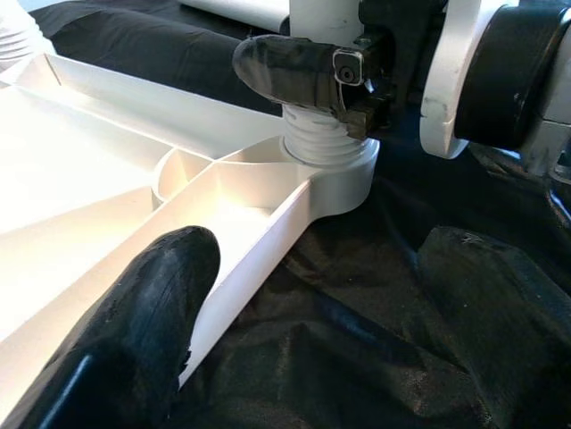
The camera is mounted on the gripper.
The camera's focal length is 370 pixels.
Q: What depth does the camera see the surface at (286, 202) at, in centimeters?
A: 16.3
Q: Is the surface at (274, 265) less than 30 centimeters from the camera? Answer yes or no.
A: Yes
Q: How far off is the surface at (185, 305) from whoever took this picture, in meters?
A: 0.077
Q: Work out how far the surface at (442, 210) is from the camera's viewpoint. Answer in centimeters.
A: 19.7
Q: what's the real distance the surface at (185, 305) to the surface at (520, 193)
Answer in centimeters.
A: 19.4
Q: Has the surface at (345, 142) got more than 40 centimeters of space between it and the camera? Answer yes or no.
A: No
